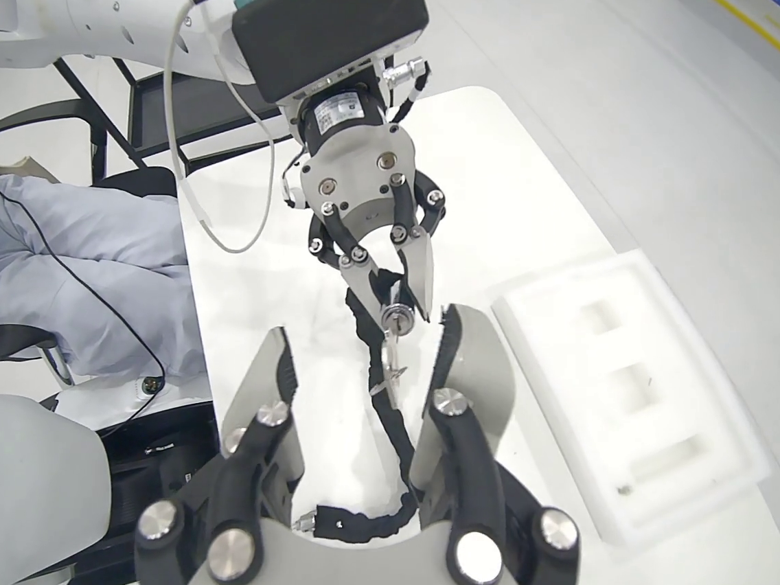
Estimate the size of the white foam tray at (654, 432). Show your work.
Real span ≈ 31.7 cm
Edge pixels: (575, 267), (694, 518)
Span in the image = √((694 − 575)² + (518 − 267)²) = 278 px
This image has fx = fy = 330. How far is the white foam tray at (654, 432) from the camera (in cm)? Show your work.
Depth = focal length × real span ÷ span in the image = 330 × 31.7 ÷ 278 = 37.6 cm
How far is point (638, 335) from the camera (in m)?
0.394
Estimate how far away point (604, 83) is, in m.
1.336
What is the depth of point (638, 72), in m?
1.350
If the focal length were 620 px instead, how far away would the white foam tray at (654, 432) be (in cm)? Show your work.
Depth = focal length × real span ÷ span in the image = 620 × 31.7 ÷ 278 = 70.7 cm
